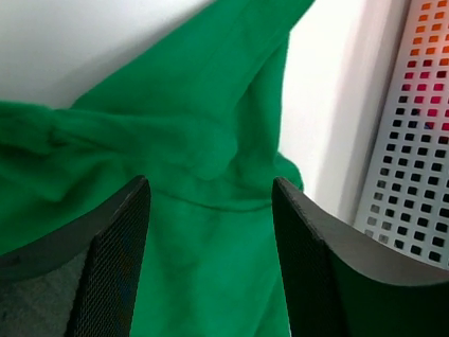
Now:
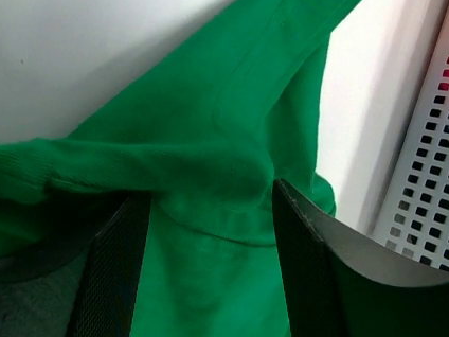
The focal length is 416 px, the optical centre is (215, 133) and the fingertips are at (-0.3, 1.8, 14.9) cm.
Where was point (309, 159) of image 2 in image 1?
[272, 142]
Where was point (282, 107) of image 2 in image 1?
[248, 99]
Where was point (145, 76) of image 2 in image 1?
[127, 67]
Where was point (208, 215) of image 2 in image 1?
[183, 183]
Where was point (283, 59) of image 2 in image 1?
[246, 59]
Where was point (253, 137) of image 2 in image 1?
[223, 121]
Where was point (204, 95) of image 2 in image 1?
[178, 84]
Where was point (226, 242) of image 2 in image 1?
[200, 207]
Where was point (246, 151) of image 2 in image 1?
[216, 132]
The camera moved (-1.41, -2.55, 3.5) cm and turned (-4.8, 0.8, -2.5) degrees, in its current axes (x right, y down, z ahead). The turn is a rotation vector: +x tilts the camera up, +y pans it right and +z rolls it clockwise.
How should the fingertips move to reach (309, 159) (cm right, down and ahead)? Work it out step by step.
In image 1: (272, 142)
Lens distortion: small
With the camera's turn undone = (272, 142) rotated by (4.8, -0.8, 2.5) degrees = (266, 109)
Parallax in y = 109 − 159 = -50 px
Pixels from centre = 109 − 133 = -24 px
Depth = (focal length × move down − pixels from centre × move ahead) ÷ parallax = (416 × (-2.55) − (-24) × 3.5) ÷ (-50) = (-1060.8 − (-84)) ÷ (-50) = -976.8 ÷ (-50) = 19.5 cm
Right of the camera = (x − centre x) × depth ÷ focal length = (309 − 215) × 19.5 ÷ 416 = 4.4 cm
Down from the camera = (y − centre y) × depth ÷ focal length = (159 − 133) × 19.5 ÷ 416 = 1.2 cm
From the fingertips = (right, down, depth) − fingertips = (4.4, 1.2, 19.5) − (-0.3, 1.8, 14.9) = (4.7, -0.6, 4.6) cm
Is that point where the fingertips would close? no
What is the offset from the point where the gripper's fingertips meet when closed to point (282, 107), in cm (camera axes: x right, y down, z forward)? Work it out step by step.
In image 1: (248, 99)
Lens distortion: small
With the camera's turn undone = (248, 99) rotated by (4.8, -0.8, 2.5) degrees = (245, 65)
Parallax in y = 65 − 107 = -42 px
Pixels from centre = 65 − 133 = -68 px
Depth = (focal length × move down − pixels from centre × move ahead) ÷ parallax = (416 × (-2.55) − (-68) × 3.5) ÷ (-42) = (-1060.8 − (-238)) ÷ (-42) = -822.8 ÷ (-42) = 19.6 cm
Right of the camera = (x − centre x) × depth ÷ focal length = (282 − 215) × 19.6 ÷ 416 = 3.2 cm
Down from the camera = (y − centre y) × depth ÷ focal length = (107 − 133) × 19.6 ÷ 416 = -1.2 cm
From the fingertips = (right, down, depth) − fingertips = (3.2, -1.2, 19.6) − (-0.3, 1.8, 14.9) = (3.5, -3.0, 4.7) cm
Is that point where the fingertips would close? no
